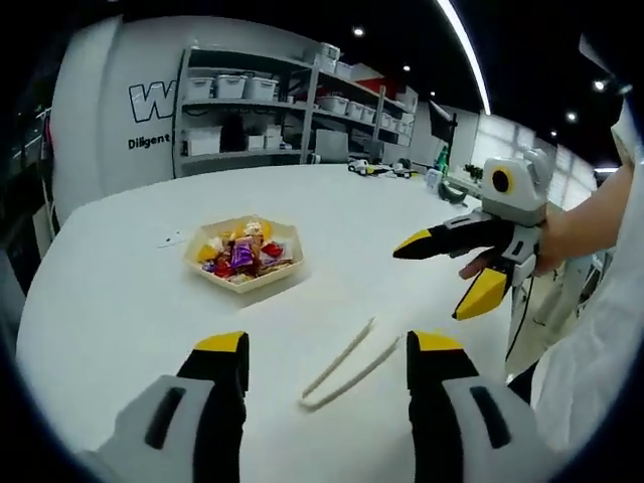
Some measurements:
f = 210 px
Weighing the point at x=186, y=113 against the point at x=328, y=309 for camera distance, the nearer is the point at x=328, y=309.
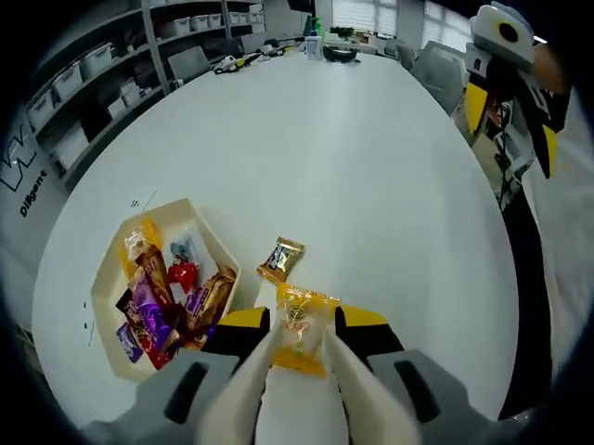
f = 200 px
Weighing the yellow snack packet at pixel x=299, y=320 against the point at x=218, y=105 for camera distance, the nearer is the yellow snack packet at pixel x=299, y=320.
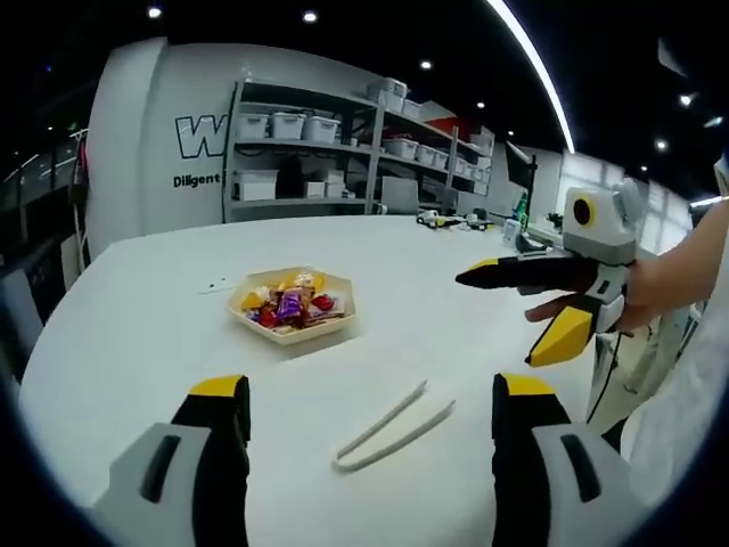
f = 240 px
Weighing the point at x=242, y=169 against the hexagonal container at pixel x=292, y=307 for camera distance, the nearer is the hexagonal container at pixel x=292, y=307.
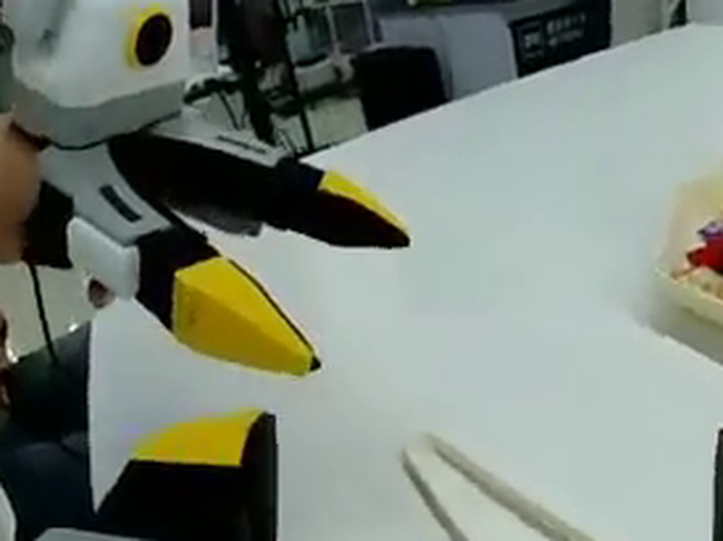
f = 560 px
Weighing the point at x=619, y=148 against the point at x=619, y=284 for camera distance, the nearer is the point at x=619, y=284.
